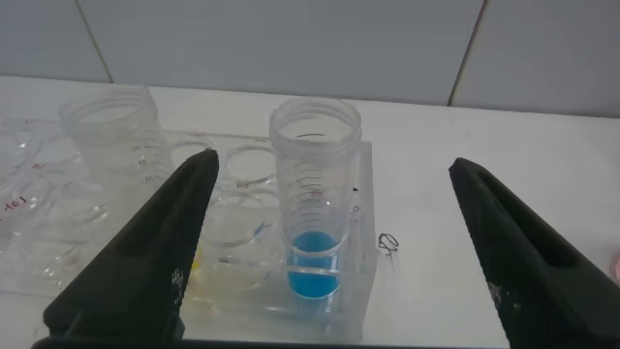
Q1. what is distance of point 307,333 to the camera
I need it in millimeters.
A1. 170

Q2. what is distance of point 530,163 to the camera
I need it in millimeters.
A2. 278

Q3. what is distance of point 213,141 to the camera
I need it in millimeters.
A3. 300

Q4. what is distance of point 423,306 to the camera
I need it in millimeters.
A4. 182

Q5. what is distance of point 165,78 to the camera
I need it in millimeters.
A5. 366

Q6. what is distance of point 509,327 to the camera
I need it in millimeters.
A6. 84

